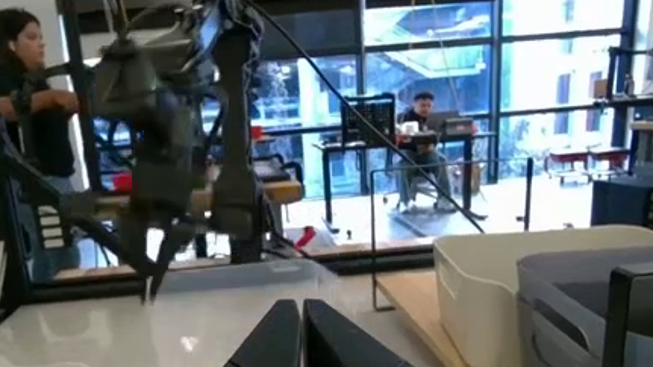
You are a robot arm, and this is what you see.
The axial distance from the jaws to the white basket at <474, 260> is 36.4cm.
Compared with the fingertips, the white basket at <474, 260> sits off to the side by 19.9cm to the right.
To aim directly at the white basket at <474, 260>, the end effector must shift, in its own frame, down.
